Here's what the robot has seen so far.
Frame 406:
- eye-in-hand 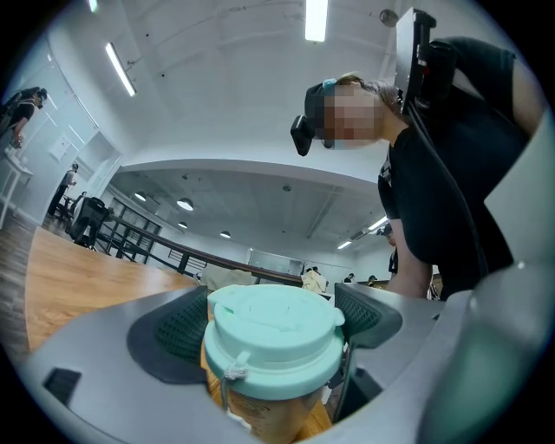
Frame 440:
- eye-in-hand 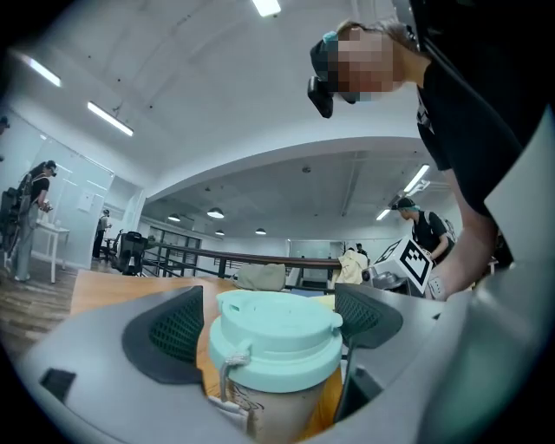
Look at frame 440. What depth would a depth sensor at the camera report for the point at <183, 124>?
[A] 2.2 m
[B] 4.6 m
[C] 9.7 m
A
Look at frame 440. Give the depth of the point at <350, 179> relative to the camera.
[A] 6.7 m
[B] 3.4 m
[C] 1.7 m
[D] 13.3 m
B
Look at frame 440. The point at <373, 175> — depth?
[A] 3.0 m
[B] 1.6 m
A
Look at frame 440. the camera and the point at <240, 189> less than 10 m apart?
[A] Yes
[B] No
A
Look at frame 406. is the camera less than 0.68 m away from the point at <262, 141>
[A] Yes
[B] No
B
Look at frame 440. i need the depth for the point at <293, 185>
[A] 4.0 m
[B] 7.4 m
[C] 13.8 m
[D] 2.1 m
A
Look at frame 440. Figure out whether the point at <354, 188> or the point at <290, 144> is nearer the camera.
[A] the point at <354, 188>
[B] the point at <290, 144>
B
